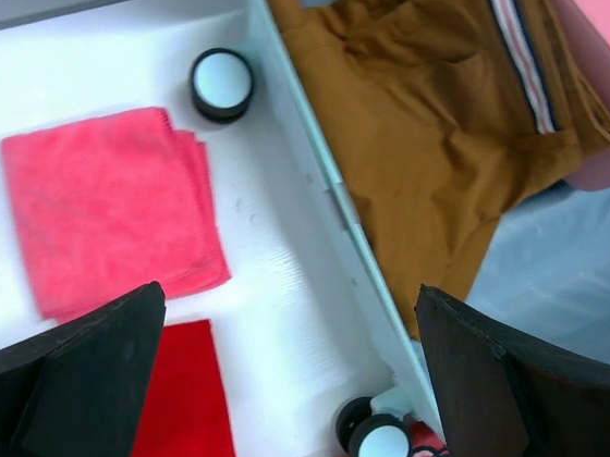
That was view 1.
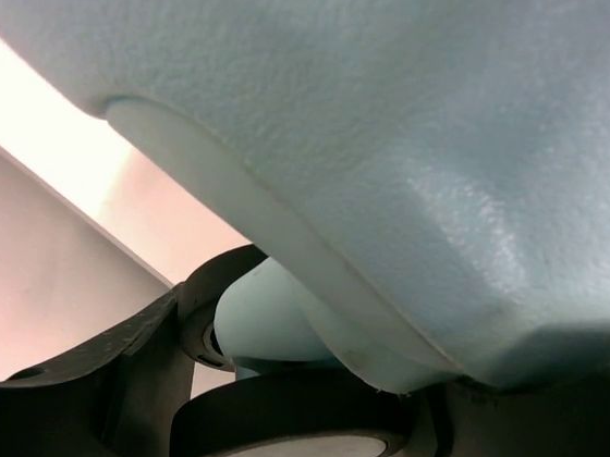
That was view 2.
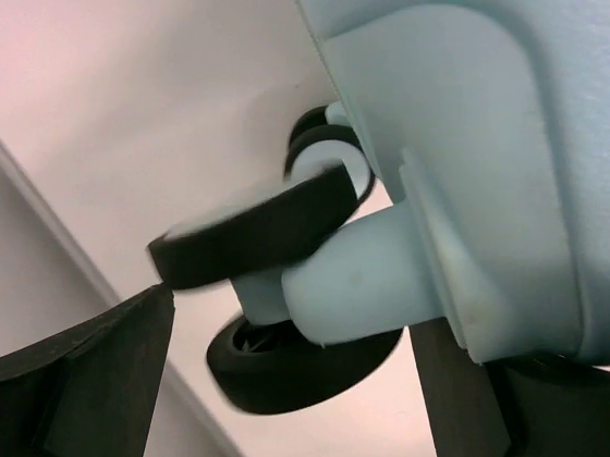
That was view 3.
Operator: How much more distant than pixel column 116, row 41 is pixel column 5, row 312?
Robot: 3.3 inches.
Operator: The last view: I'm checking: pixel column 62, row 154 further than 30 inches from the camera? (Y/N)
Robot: N
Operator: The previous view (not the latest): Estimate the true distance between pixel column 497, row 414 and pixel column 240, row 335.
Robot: ~2.4 inches
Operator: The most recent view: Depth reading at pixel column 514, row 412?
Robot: Somewhere near 2.9 inches.
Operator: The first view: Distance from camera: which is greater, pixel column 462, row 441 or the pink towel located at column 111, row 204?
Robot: the pink towel located at column 111, row 204
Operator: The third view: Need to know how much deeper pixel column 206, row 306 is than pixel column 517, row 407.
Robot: 10.9 inches, approximately.
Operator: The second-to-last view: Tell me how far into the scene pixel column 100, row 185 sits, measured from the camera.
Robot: Pixel column 100, row 185 sits about 13.0 inches away.
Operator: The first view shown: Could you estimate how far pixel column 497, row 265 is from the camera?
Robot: Maybe 16.7 inches.
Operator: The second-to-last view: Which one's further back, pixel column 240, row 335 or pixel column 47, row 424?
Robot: Pixel column 240, row 335, by depth.
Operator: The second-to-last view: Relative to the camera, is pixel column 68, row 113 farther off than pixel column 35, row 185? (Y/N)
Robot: N
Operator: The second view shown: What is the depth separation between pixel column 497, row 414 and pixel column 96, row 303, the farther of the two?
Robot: Looks like 14.5 inches.
